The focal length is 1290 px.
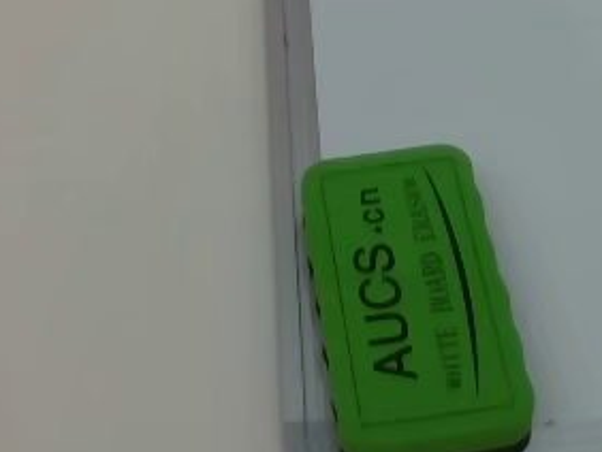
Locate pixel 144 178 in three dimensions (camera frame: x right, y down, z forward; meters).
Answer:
(-0.056, -0.017, 0.474)

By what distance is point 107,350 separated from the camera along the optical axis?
1.418 ft

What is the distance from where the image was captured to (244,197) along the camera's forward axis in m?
0.466

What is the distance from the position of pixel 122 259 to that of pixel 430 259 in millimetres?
111

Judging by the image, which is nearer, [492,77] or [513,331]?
[513,331]

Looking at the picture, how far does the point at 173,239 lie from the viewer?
45.7cm

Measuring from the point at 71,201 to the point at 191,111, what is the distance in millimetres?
57

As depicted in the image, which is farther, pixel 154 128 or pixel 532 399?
pixel 154 128

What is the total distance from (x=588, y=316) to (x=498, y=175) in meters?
0.066

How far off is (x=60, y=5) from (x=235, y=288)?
0.156m

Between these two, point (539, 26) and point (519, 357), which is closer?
point (519, 357)

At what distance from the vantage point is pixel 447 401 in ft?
1.241

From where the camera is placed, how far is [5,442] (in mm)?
415

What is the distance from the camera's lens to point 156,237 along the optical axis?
1.503ft

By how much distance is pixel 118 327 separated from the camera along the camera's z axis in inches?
17.21

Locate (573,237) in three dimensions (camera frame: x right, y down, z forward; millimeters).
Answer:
(95, 4, 445)

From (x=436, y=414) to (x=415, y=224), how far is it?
0.069 metres

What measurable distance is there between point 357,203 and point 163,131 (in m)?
0.097

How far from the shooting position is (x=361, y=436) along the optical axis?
1.227ft

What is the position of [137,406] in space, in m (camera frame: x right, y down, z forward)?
(-0.052, 0.057, 0.419)

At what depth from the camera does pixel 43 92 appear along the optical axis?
50.0 centimetres
